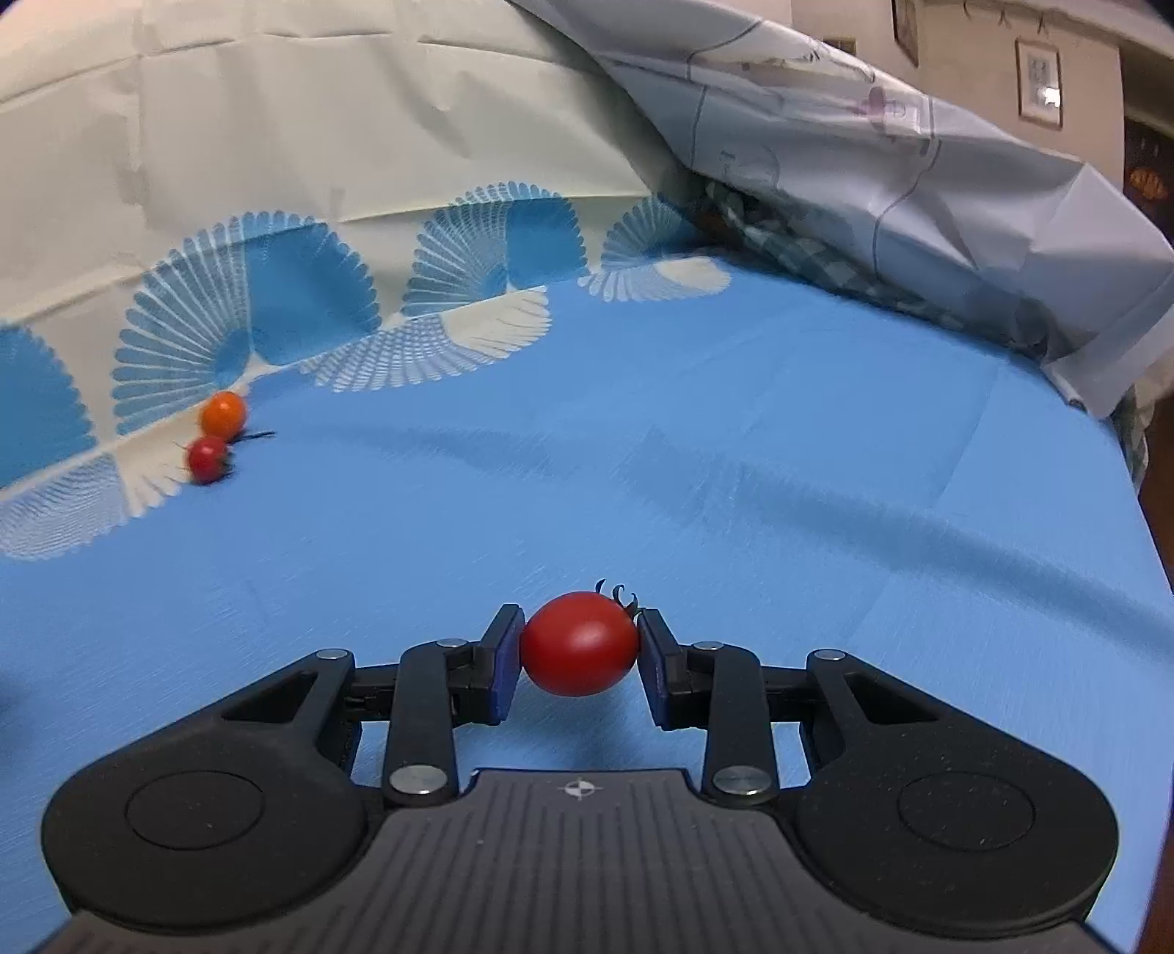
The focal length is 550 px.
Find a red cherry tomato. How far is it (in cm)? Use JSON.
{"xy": [579, 644], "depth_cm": 12.7}
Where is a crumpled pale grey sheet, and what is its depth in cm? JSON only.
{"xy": [916, 183], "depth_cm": 49.1}
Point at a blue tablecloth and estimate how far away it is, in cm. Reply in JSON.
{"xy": [734, 456], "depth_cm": 29.4}
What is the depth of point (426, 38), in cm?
43.2
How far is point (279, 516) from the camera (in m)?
0.261
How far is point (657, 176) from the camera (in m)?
0.697
